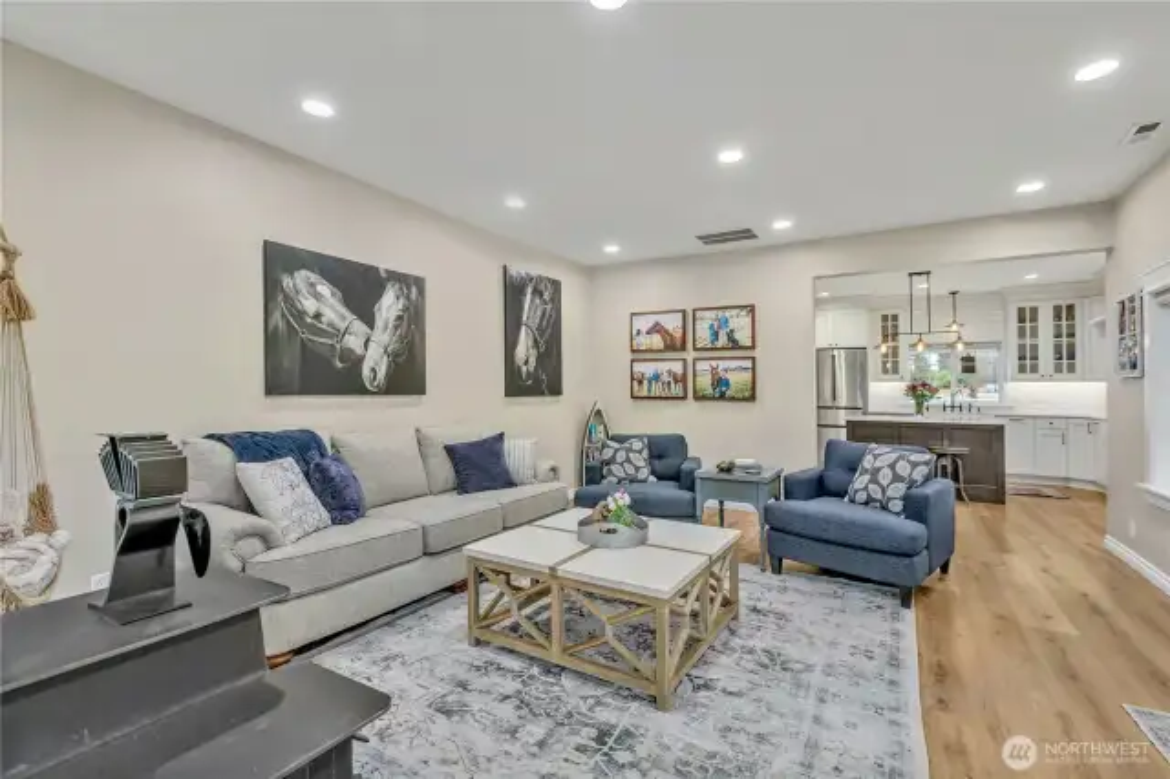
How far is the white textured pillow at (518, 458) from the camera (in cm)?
456.2
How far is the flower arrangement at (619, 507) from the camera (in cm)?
299.8
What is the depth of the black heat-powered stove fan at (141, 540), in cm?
110.7
